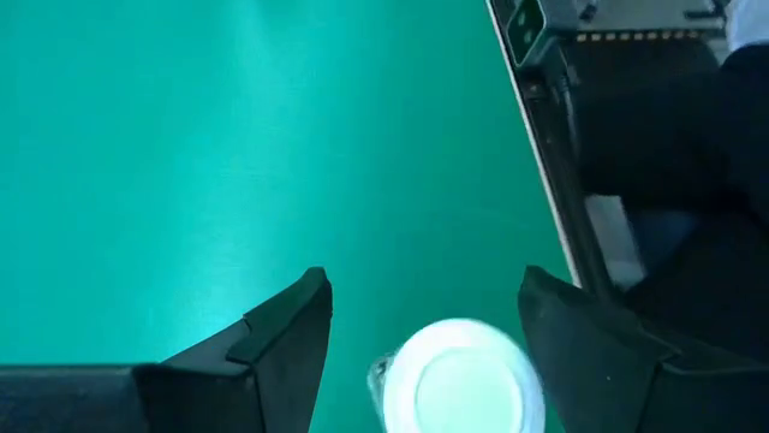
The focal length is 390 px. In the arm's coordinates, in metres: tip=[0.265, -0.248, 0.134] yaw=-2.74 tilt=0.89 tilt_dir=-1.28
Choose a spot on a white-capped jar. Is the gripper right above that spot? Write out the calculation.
White-capped jar: at (464, 378)
Where the gripper would land: (377, 367)
Error right in the image ≈ 0.011 m
Error up in the image ≈ -0.023 m
Image right, in the arm's axes = (cos(yaw), sin(yaw)) = (cos(-2.74), sin(-2.74)) = (-0.920, -0.391)
Image up, in the arm's axes = (-sin(yaw), cos(yaw)) = (0.391, -0.920)
Move = error right × image right + error up × image up = 0.011 × (-0.920, -0.391) + (-0.023) × (0.391, -0.920) = (-0.019, 0.017) m
Goal = tip + move = (0.265, -0.248) + (-0.019, 0.017) = (0.246, -0.231) m
Length of the move = √((-0.019)² + 0.017²) = 0.025 m
Lined up (within 0.02 m)? 0.025 ≥ 0.02, so no
